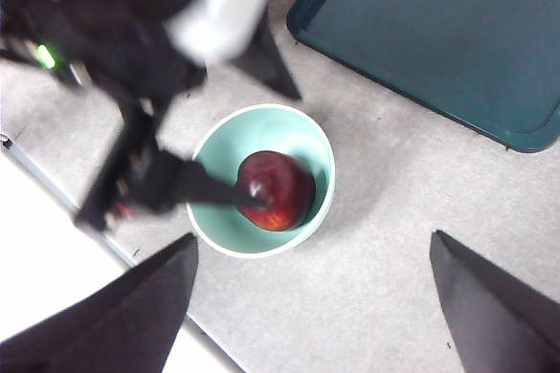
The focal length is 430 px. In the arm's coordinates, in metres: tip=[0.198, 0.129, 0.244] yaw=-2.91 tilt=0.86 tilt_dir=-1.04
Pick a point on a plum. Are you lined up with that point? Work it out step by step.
Plum: at (279, 191)
Where the gripper would land if lowered vertically: (408, 306)
Offset right in the picture: about -0.079 m
Offset up in the picture: about 0.074 m
Picture right, in the arm's axes = (cos(yaw), sin(yaw)) = (cos(-2.91), sin(-2.91)) = (-0.973, -0.230)
Picture up, in the arm's axes = (-sin(yaw), cos(yaw)) = (0.230, -0.973)
Move = offset right * picture right + offset up * picture up = -0.079 * (-0.973, -0.230) + 0.074 * (0.230, -0.973) = (0.094, -0.054) m
Goal = tip + move = (0.198, 0.129) + (0.094, -0.054) = (0.292, 0.075) m
Length of the move = sqrt(0.094^2 + (-0.054)^2) = 0.108 m
Lined up (within 0.02 m)? 0.108 >= 0.02, so no
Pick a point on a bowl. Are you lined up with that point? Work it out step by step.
Bowl: at (225, 244)
Where the gripper would land if lowered vertically: (408, 306)
Offset right in the picture: about -0.117 m
Offset up in the picture: about 0.037 m
Picture right, in the arm's axes = (cos(yaw), sin(yaw)) = (cos(-2.91), sin(-2.91)) = (-0.973, -0.230)
Picture up, in the arm's axes = (-sin(yaw), cos(yaw)) = (0.230, -0.973)
Move = offset right * picture right + offset up * picture up = -0.117 * (-0.973, -0.230) + 0.037 * (0.230, -0.973) = (0.122, -0.009) m
Goal = tip + move = (0.198, 0.129) + (0.122, -0.009) = (0.320, 0.120) m
Length of the move = sqrt(0.122^2 + (-0.009)^2) = 0.122 m
Lined up (within 0.02 m)? 0.122 >= 0.02, so no
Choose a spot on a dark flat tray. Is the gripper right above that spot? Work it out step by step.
Dark flat tray: at (459, 20)
Where the gripper would land if lowered vertically: (408, 306)
Offset right in the picture: about 0.065 m
Offset up in the picture: about 0.233 m
Picture right, in the arm's axes = (cos(yaw), sin(yaw)) = (cos(-2.91), sin(-2.91)) = (-0.973, -0.230)
Picture up, in the arm's axes = (-sin(yaw), cos(yaw)) = (0.230, -0.973)
Move = offset right * picture right + offset up * picture up = 0.065 * (-0.973, -0.230) + 0.233 * (0.230, -0.973) = (-0.010, -0.242) m
Goal = tip + move = (0.198, 0.129) + (-0.010, -0.242) = (0.188, -0.113) m
Length of the move = sqrt((-0.010)^2 + (-0.242)^2) = 0.242 m
Lined up (within 0.02 m)? 0.242 >= 0.02, so no
